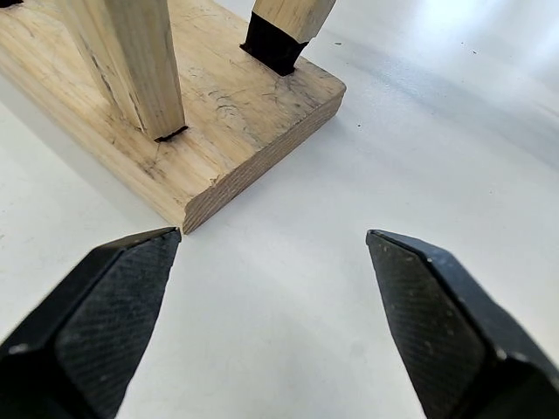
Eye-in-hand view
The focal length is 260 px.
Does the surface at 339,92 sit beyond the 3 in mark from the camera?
yes
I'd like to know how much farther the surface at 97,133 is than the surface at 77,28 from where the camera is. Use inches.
1.2 in
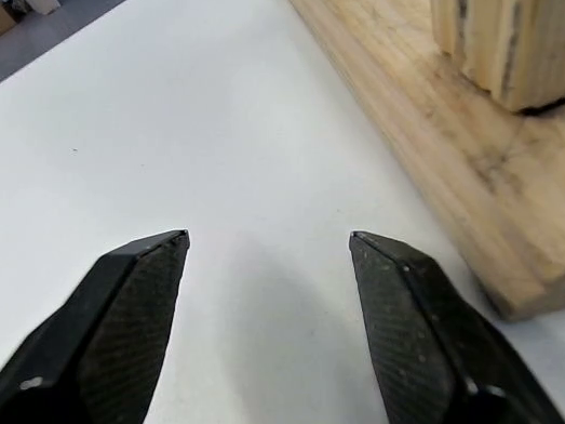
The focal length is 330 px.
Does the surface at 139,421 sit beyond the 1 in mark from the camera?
yes
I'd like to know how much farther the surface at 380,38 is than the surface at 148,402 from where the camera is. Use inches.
1.8 in
